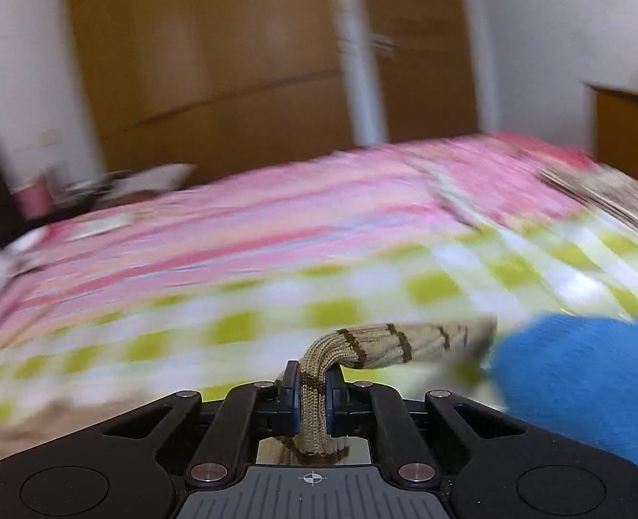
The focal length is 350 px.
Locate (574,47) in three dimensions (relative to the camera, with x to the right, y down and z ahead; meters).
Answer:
(1.450, -1.239, 1.356)

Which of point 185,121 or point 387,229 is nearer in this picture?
point 387,229

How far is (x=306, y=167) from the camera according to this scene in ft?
3.43

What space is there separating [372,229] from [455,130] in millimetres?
2545

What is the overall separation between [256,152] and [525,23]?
2.06m

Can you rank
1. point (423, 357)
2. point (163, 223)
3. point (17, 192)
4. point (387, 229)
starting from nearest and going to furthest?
point (423, 357) < point (387, 229) < point (163, 223) < point (17, 192)

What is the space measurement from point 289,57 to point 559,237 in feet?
6.26

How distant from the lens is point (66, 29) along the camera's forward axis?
1.52 metres

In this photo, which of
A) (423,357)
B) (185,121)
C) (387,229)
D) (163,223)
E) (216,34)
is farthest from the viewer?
(185,121)

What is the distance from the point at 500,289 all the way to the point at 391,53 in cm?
257.6

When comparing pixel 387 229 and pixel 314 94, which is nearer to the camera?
pixel 387 229

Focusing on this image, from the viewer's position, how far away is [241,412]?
7.7 centimetres

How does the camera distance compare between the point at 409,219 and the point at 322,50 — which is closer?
the point at 409,219

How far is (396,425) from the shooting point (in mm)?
71

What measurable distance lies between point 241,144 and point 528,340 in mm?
2110

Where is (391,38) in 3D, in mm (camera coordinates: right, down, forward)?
(548, -1684, 2286)

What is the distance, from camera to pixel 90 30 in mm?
1566

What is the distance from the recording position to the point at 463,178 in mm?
731

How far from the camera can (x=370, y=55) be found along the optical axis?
7.681ft

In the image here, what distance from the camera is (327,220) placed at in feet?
2.07

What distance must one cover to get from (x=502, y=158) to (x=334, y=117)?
55.39 inches

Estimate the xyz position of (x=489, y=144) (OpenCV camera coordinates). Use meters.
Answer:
(0.544, -0.375, 1.005)

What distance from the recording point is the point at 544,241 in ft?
1.42
